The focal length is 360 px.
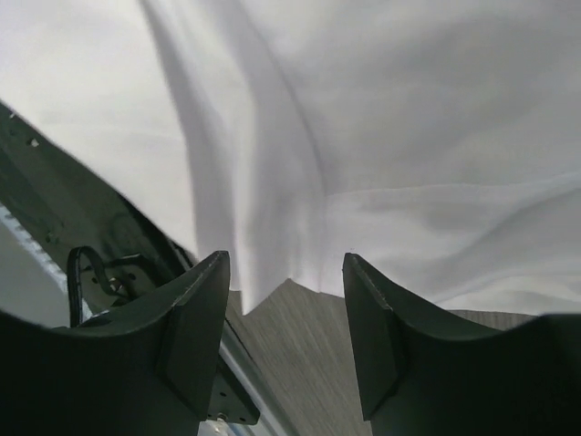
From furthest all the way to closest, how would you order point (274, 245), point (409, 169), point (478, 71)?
1. point (274, 245)
2. point (409, 169)
3. point (478, 71)

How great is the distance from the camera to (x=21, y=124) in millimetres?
205

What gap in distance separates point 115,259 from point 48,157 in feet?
0.262

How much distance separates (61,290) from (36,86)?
0.649 ft

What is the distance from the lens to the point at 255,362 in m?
0.283

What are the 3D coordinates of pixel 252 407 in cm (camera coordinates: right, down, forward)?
(-3.5, 17.4, 32.6)

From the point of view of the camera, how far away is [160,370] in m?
0.072

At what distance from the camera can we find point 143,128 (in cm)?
17.3

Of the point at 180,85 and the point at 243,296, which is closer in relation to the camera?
the point at 180,85

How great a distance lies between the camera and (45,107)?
0.181m

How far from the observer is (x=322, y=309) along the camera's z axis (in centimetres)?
22.3

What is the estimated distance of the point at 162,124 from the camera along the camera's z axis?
0.168 m

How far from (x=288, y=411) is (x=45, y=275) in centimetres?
24.0

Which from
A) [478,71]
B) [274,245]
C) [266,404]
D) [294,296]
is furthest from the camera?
[266,404]

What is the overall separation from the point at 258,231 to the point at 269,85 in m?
0.070

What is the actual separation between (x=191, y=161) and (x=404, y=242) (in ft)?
0.352

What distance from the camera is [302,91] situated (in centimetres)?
14.3

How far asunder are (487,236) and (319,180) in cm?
7.5

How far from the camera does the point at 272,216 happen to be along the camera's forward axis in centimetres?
17.5

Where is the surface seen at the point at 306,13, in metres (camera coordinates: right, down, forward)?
(0.006, -0.072, 0.124)

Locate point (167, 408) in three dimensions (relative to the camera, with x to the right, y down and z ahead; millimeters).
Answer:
(-27, 41, 77)

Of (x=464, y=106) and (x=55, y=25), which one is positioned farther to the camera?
(x=55, y=25)

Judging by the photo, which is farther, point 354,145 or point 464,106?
point 354,145
